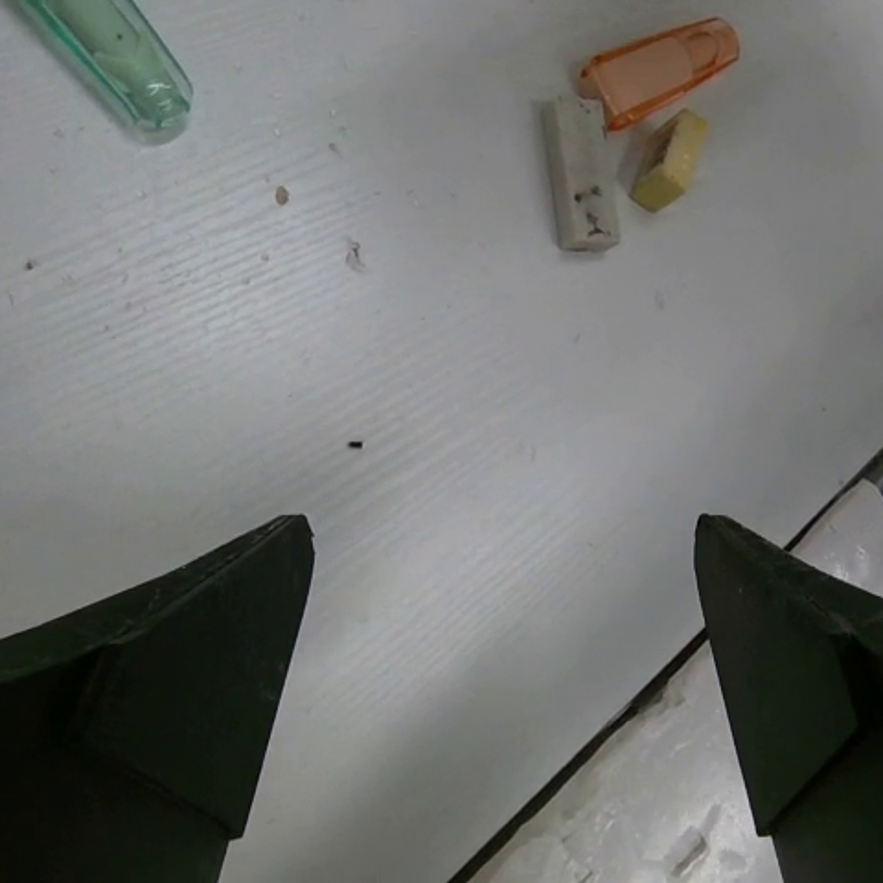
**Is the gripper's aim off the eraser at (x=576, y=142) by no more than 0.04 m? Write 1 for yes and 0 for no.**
1

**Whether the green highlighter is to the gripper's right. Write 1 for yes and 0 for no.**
0

